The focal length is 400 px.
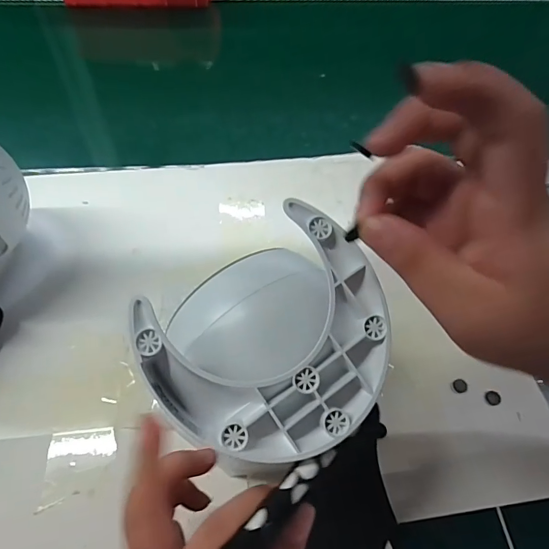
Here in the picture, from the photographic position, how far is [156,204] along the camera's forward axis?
41.6cm

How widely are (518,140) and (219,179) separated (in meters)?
0.341

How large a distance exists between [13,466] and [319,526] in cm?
20.5

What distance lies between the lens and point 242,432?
0.177 metres

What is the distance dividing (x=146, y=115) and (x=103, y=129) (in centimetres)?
10.7

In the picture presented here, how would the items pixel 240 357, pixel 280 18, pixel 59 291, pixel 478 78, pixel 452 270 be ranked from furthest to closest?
pixel 280 18 > pixel 59 291 > pixel 240 357 > pixel 452 270 > pixel 478 78

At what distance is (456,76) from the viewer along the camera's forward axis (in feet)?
0.378

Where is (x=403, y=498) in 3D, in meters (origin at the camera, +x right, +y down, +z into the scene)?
(0.085, 0.147, 0.265)

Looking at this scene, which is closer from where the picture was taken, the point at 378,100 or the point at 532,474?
the point at 532,474

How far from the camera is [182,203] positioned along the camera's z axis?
1.376 feet

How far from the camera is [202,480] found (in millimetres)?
272

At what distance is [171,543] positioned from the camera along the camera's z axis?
174 mm

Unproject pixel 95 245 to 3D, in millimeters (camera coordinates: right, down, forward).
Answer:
(-169, -28, 382)

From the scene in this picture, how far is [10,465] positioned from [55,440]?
0.029 metres

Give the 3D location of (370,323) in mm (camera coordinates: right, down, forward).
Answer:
(46, 23, 193)

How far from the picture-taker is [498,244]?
0.452 feet

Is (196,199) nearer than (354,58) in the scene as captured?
Yes

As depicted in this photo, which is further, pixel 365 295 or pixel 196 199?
pixel 196 199

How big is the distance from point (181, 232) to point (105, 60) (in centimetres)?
57.2

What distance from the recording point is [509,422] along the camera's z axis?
0.990 feet

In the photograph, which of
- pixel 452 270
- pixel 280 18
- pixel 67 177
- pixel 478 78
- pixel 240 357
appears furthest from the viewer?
pixel 280 18

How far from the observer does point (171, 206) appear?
41.6 cm

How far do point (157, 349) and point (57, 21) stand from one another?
755 millimetres
